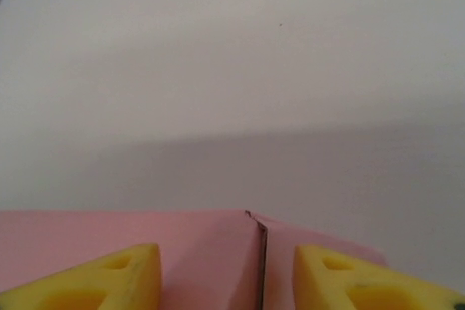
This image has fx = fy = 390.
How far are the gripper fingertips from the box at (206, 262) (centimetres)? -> About 0.7 centimetres
